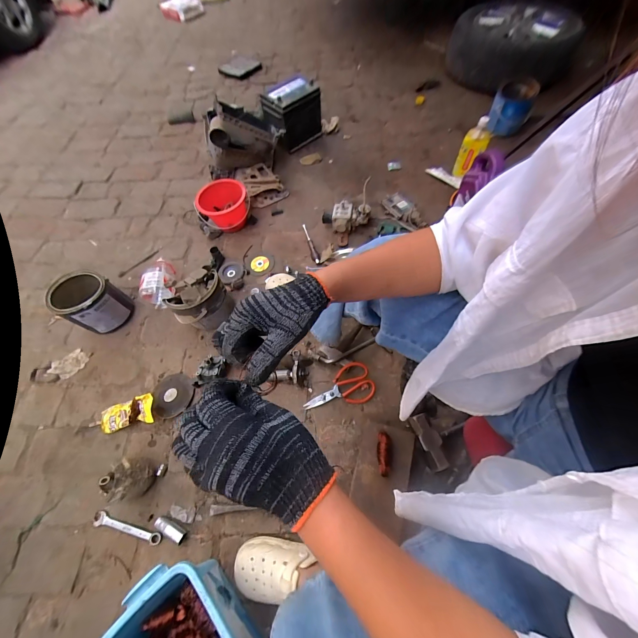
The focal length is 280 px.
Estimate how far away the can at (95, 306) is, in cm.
85.7
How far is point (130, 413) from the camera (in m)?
0.74
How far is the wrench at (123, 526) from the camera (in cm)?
65.8
